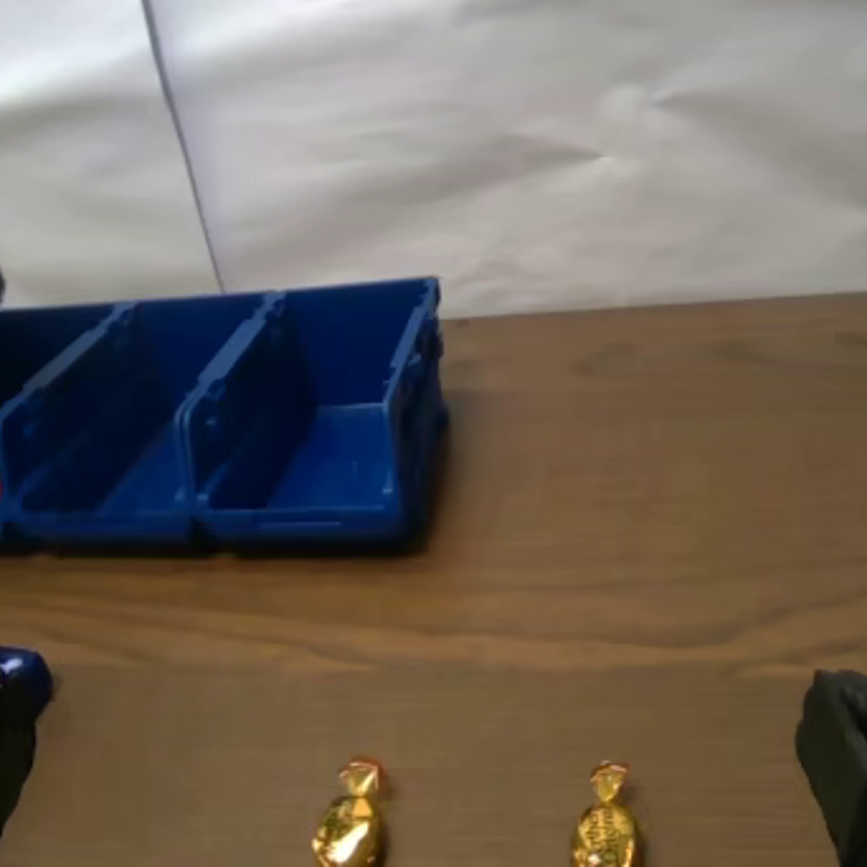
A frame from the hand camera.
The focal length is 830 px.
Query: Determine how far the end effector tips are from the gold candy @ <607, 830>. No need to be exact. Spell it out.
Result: one hundred eighty-four millimetres
